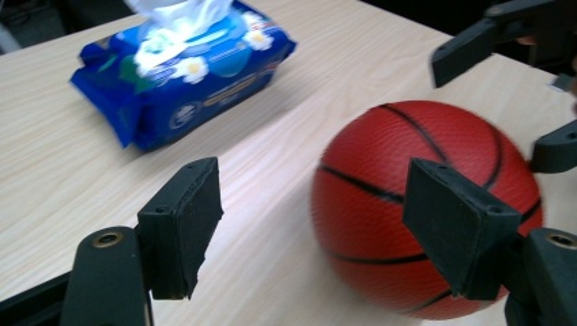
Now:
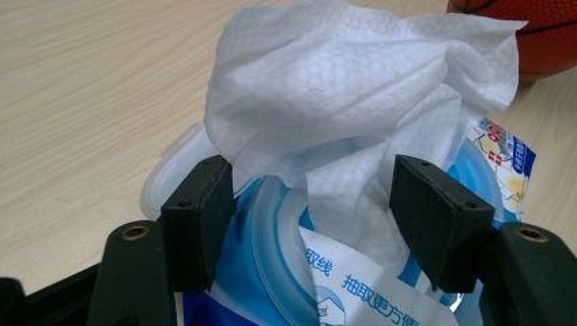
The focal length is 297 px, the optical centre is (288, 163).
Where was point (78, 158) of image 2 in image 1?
out of view
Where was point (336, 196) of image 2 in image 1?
out of view
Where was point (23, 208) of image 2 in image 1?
out of view
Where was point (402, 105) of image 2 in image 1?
out of view
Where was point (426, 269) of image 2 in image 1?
on the gripper
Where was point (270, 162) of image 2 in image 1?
out of view
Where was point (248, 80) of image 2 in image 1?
out of view
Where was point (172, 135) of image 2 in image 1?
hidden
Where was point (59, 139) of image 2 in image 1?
out of view
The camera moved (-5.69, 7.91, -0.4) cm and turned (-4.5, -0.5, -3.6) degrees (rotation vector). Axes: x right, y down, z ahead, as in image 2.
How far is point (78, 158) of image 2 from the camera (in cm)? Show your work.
Same point in image 1: out of view, so can't triangulate
Estimated depth ≈ 18.6 cm
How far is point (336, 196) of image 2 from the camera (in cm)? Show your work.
Same point in image 1: out of view, so can't triangulate
Estimated depth ≈ 8.4 cm
